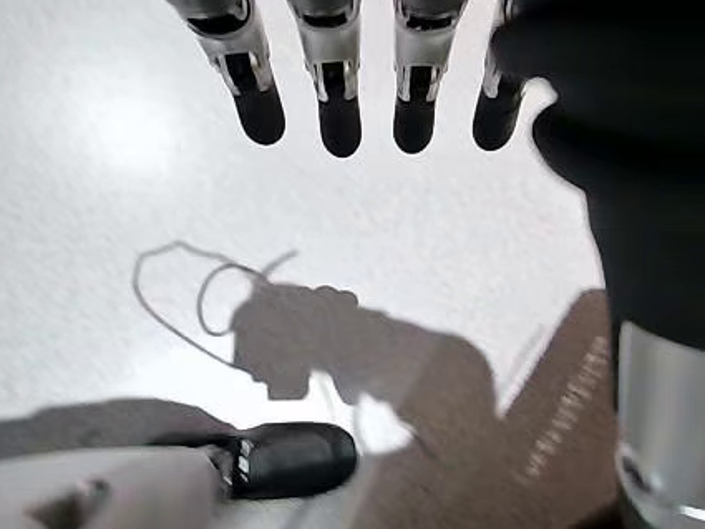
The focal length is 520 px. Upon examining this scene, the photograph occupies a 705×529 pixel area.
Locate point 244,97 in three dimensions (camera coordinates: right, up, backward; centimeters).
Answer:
(-3.2, 5.0, -15.7)

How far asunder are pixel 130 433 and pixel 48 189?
0.247 metres

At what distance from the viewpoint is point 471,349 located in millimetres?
517

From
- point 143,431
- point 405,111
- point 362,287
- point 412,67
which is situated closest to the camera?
point 412,67

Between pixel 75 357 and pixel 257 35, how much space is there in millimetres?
429

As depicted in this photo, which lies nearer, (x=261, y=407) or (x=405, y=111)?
(x=405, y=111)

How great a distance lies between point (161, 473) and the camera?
0.292 meters

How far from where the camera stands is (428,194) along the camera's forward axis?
1.826 ft

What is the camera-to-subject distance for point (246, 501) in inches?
17.87

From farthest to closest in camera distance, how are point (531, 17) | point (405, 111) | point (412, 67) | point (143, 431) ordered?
point (143, 431) → point (405, 111) → point (412, 67) → point (531, 17)

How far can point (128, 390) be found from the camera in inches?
18.53

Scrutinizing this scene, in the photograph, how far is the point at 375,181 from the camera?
1.819 feet

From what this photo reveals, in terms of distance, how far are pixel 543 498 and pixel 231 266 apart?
37.4 centimetres

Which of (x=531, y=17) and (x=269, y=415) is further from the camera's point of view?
(x=269, y=415)

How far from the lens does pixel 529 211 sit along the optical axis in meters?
0.563

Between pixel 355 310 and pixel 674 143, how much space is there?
0.464m

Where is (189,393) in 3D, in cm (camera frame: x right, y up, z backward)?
(-15.1, -12.1, -47.8)

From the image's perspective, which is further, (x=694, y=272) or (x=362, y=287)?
(x=362, y=287)

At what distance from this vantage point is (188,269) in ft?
1.661

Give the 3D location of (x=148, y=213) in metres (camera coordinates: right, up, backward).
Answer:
(-0.201, 0.050, -0.515)

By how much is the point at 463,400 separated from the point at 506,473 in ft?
0.257

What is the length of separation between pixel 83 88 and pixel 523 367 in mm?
527

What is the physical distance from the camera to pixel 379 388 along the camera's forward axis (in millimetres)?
499
